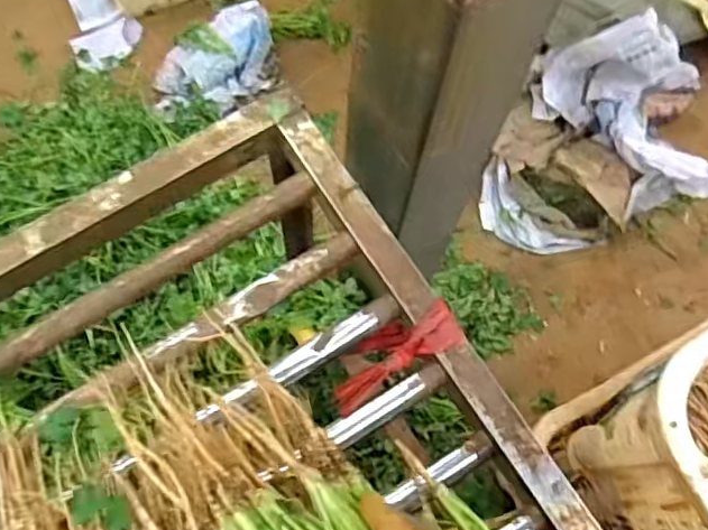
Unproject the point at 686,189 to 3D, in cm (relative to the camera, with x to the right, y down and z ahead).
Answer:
(60.9, -13.4, 130.1)

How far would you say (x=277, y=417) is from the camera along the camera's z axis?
40.0cm

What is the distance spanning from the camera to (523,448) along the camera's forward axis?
46.0cm

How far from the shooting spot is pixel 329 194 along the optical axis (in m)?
0.52

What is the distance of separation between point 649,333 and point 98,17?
1369 millimetres

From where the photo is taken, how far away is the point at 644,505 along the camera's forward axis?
72.9 cm

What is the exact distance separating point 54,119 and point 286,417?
49.99 inches

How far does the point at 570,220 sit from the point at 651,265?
20.4 centimetres

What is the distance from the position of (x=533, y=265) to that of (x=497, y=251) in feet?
0.25

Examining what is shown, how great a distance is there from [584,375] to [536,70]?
0.60 meters

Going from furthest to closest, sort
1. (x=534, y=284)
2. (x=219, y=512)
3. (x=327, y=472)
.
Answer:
1. (x=534, y=284)
2. (x=327, y=472)
3. (x=219, y=512)

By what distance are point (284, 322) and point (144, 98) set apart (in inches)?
31.50

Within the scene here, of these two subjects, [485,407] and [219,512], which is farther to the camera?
[485,407]

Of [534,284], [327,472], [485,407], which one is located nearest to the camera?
[327,472]

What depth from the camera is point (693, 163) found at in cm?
127.7

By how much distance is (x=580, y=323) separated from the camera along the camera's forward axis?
4.572 ft

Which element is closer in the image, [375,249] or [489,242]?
[375,249]

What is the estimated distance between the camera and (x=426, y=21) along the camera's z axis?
425mm

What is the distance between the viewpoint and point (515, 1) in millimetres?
421

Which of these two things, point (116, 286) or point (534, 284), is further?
point (534, 284)

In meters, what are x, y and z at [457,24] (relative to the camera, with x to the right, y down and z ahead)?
(0.058, -0.136, 0.403)

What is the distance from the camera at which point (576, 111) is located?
1381 millimetres

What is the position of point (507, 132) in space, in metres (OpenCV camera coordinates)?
(0.308, -0.263, 1.422)
